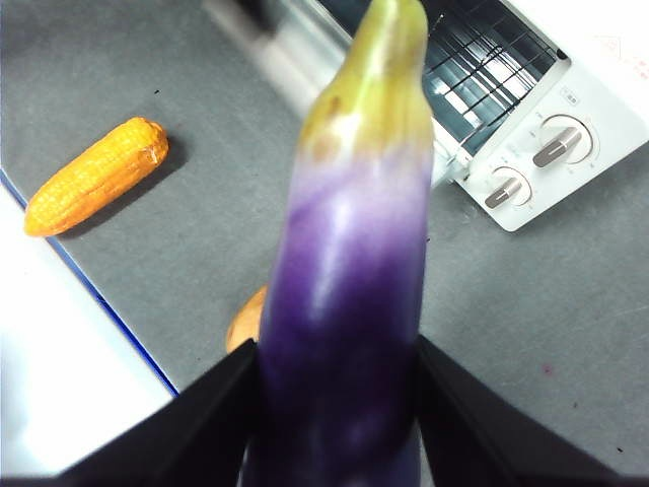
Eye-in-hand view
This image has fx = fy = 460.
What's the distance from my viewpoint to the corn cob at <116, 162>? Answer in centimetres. Roughly 38.2 cm
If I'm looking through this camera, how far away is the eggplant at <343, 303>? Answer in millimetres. Roughly 93 mm
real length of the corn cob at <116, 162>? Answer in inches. Roughly 5.4 in
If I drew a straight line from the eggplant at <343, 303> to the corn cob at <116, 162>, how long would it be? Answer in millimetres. Roughly 350 mm
